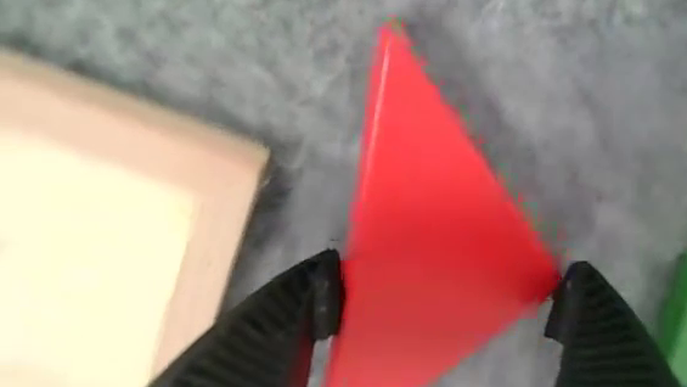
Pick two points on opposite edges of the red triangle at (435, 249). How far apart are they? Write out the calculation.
Physical size ≈ 4.4 cm
Endpoints: (349, 237), (555, 268)
Apparent size = √((555 - 349)² + (268 - 237)²) = 208 px
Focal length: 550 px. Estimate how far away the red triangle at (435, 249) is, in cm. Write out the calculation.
Distance from the camera = focal length · physical size / apparent size = 550 · 4.4 / 208 = 11.6 cm
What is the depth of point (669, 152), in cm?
11.2
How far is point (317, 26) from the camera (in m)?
0.101
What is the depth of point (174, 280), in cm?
12.4
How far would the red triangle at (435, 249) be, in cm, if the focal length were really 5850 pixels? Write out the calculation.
Distance from the camera = focal length · physical size / apparent size = 5850 · 4.4 / 208 = 123.8 cm
